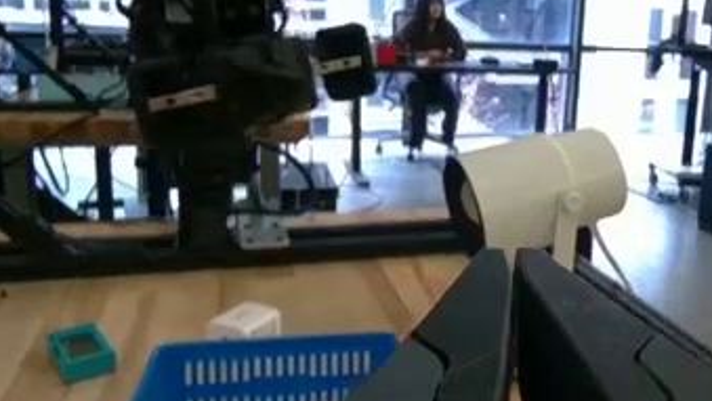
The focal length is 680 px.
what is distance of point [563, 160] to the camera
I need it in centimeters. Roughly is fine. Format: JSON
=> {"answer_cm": 60}
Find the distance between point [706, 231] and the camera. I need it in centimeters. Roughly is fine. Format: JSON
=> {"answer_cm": 334}
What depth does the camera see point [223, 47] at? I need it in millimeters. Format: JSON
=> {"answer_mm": 530}
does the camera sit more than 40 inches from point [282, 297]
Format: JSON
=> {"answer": false}
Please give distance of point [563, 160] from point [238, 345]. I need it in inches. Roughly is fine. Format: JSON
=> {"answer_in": 13}
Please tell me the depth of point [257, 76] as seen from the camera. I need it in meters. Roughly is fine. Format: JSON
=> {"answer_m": 0.51}
